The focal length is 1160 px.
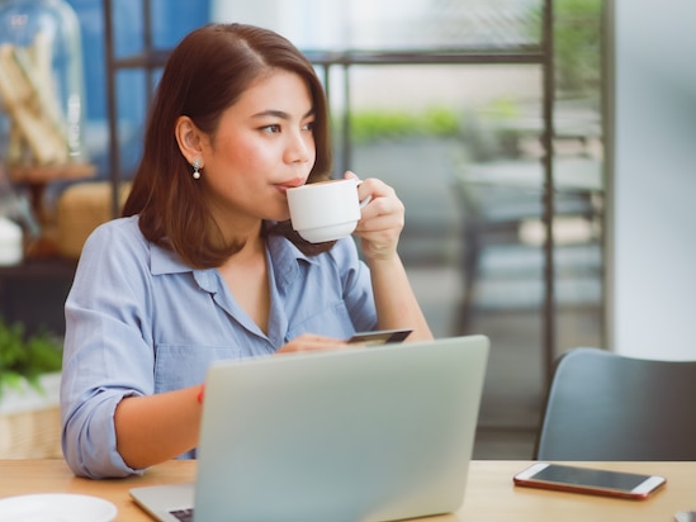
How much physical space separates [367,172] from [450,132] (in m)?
0.36

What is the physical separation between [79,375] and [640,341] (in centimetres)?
198

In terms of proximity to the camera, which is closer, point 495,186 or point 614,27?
point 614,27

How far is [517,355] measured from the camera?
433 centimetres

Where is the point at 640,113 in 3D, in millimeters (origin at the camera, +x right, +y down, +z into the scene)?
(783, -395, 3110)

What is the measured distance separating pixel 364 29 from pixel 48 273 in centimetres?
131

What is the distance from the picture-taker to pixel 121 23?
11.8ft

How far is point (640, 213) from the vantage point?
313cm

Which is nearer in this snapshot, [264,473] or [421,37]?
[264,473]

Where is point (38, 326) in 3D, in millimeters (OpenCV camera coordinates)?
(-1058, 223, 3980)

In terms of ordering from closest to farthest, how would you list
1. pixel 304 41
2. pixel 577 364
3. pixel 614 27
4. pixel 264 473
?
1. pixel 264 473
2. pixel 577 364
3. pixel 614 27
4. pixel 304 41

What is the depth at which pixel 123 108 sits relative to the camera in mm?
3671

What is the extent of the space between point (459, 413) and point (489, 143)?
2.81 m

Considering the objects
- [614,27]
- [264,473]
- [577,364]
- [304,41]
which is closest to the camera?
[264,473]

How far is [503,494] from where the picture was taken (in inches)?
54.1

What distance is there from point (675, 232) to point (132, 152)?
1.65 meters

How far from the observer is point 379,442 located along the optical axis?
1182 millimetres

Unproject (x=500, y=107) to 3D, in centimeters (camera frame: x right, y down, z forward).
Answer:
(50, -51, 386)

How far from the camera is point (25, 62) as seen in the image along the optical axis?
3220mm

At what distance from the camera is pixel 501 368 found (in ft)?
13.9

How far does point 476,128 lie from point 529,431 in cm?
107

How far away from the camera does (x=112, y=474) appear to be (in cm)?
143

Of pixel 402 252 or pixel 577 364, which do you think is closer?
pixel 577 364
